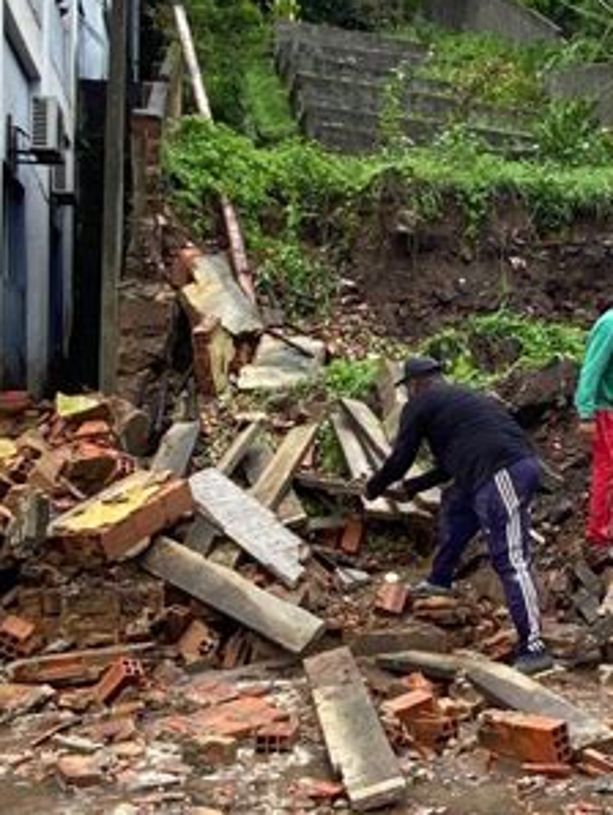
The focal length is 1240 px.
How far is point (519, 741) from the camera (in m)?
5.11
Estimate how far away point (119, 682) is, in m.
5.96
